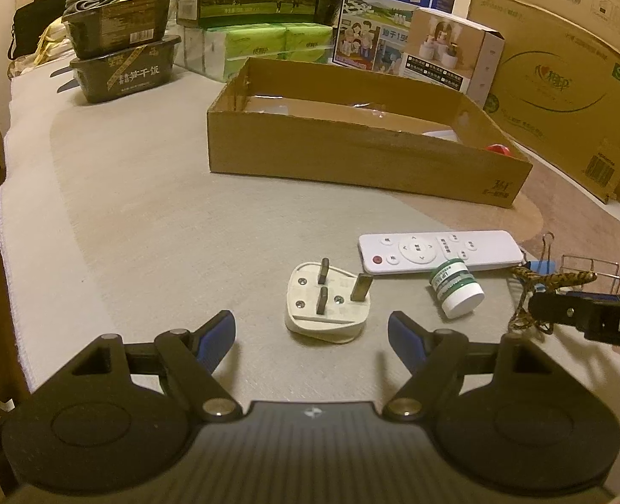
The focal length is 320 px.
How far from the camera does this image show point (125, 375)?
6.9 centimetres

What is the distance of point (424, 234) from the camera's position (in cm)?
24.7

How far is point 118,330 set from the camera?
0.563 feet

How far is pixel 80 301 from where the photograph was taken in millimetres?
179

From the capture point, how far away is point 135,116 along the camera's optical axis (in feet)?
1.210

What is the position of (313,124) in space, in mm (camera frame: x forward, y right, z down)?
(252, 3, -107)

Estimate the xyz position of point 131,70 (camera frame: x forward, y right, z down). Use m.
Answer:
(0.400, -0.298, -0.298)

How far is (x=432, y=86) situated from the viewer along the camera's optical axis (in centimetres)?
41.0

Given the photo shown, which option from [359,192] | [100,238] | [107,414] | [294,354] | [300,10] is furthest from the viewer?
[300,10]

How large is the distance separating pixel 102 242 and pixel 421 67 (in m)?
0.520

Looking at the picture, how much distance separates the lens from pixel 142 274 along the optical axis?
0.203m

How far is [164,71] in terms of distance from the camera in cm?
45.2

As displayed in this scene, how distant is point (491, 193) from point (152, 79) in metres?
0.550

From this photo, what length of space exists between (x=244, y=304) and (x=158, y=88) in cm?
46.0

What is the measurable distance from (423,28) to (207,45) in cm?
37.3

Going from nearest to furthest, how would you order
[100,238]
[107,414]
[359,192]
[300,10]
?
[107,414] < [100,238] < [359,192] < [300,10]

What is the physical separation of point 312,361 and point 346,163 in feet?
0.594

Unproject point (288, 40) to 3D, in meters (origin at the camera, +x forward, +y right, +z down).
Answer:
(0.496, -0.042, -0.393)

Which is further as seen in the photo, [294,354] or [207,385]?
[294,354]

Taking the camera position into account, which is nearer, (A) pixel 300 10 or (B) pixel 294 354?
(B) pixel 294 354

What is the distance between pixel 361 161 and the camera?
0.280m

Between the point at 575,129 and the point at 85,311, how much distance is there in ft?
2.356
